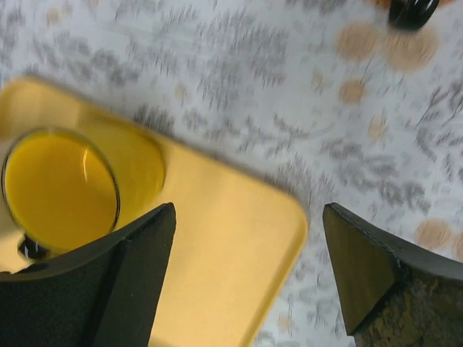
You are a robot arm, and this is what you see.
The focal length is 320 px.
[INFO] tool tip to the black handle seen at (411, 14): 138 millimetres
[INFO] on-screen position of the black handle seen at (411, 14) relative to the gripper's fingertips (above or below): above
